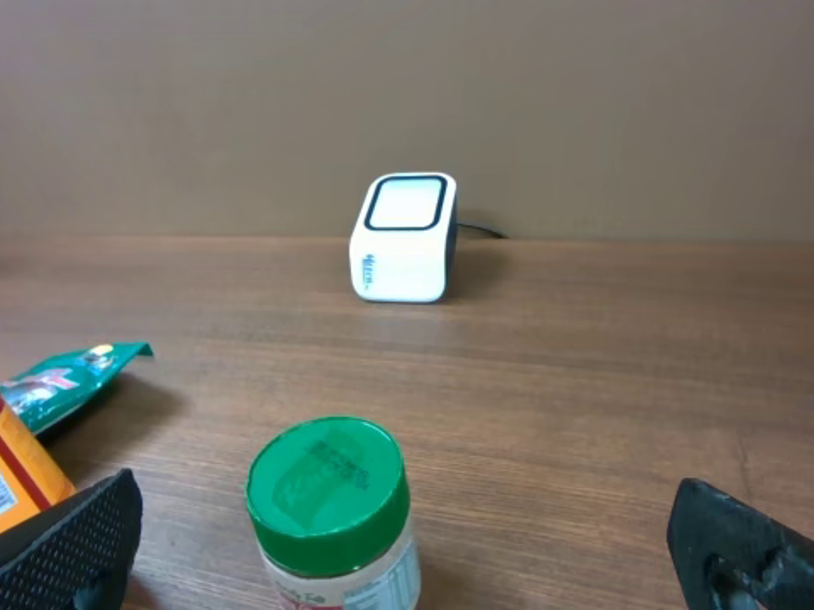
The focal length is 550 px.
**Question:** Which direction and how far sideways to align the fingertips with the green packet at [46, 392]?
**Answer:** It comes to 24.4 centimeters to the left.

**Question:** Tell me the along-axis distance from the gripper's tips to the jar lid at [326, 492].
**Answer:** Approximately 9.2 centimeters.

**Question:** Suppose you drive the end effector forward by 50 centimeters. Would you still come up short of the green packet at [46, 392]? Yes or no?
**Answer:** no

**Question:** How much do the fingers need to go left or right to get in line with the jar lid at [326, 492]?
**Answer:** It's 3.1 centimeters to the left.

